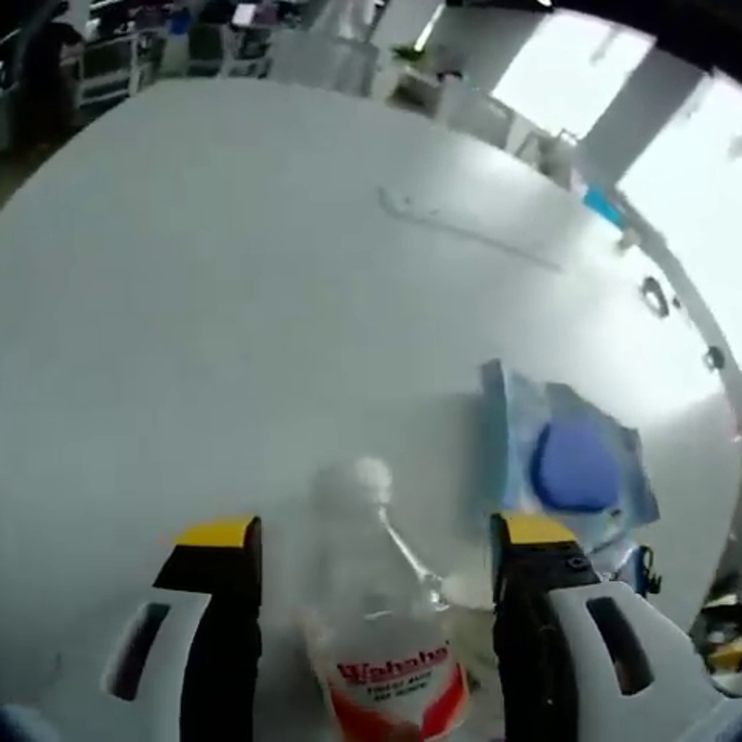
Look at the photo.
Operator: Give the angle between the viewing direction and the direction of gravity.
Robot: 37°
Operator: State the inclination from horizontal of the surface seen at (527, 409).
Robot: 9°
